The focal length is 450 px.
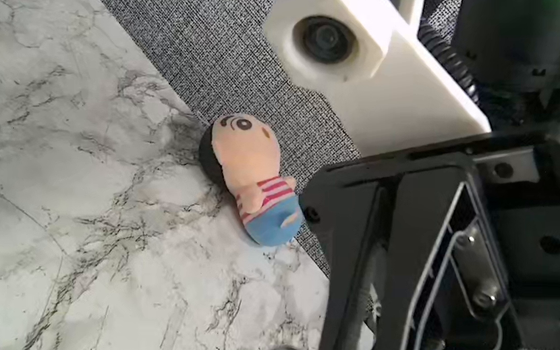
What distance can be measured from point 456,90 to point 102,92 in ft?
1.573

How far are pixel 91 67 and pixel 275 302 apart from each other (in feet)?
1.159

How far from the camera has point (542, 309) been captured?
160 millimetres

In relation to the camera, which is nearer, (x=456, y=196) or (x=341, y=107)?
(x=456, y=196)

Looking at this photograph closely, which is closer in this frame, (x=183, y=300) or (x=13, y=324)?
(x=13, y=324)

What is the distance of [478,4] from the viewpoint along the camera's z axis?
210 mm

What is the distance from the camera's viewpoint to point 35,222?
37.6 centimetres

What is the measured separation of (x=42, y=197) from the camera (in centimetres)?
39.3

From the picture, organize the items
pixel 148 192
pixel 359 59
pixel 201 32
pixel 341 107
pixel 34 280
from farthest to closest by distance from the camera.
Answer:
pixel 201 32, pixel 148 192, pixel 34 280, pixel 341 107, pixel 359 59

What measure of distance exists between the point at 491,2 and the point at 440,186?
10.2 cm

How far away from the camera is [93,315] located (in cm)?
37.0

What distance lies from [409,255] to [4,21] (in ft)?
1.710

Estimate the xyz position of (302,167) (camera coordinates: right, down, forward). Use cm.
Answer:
(3.5, -1.4, 72.8)

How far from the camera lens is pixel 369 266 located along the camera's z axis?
151 millimetres

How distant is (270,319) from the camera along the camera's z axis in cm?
53.7

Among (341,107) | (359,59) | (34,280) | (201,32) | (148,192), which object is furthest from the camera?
(201,32)

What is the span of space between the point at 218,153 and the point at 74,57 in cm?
20.9

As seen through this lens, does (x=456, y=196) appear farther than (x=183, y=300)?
No

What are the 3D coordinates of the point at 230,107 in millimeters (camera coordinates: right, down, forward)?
(-82, -105, 733)

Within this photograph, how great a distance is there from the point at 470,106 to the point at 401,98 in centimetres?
2.4

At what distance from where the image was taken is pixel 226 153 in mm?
562

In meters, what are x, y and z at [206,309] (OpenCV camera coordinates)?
(-0.076, 0.124, 0.471)

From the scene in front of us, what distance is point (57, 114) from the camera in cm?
46.3
